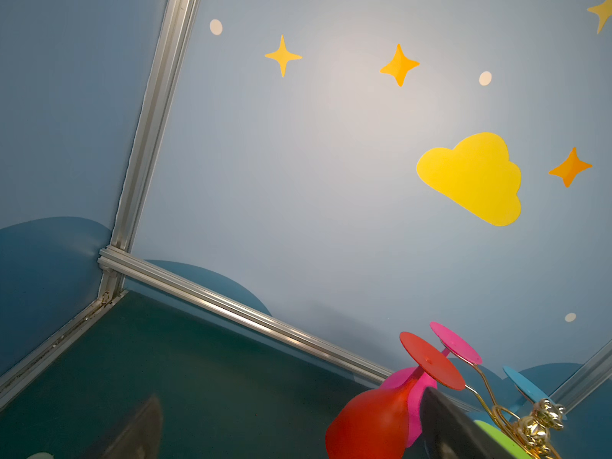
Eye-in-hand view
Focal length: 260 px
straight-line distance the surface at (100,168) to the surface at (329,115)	406 mm
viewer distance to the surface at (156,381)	391 mm
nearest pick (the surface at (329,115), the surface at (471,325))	The surface at (329,115)
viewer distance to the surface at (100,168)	419 mm
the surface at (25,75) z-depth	264 mm
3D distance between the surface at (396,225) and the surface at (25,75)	586 mm
